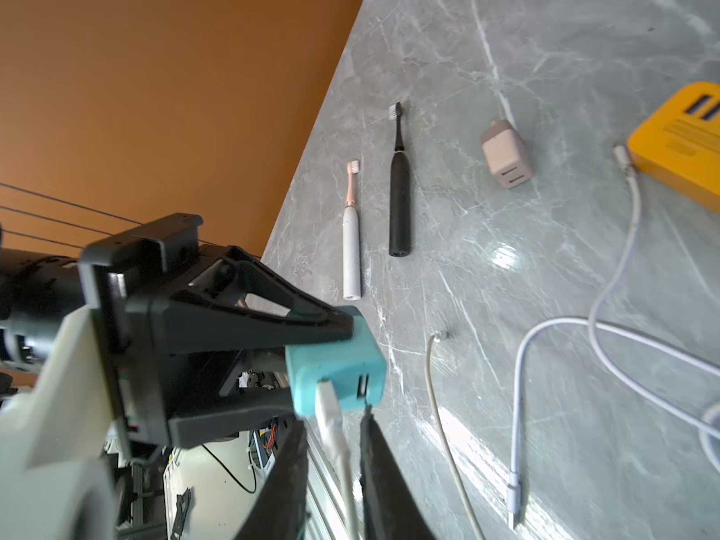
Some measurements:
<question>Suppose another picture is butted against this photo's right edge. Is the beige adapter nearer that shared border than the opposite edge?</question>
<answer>yes</answer>
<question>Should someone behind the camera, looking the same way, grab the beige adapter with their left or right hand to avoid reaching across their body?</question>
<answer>right</answer>
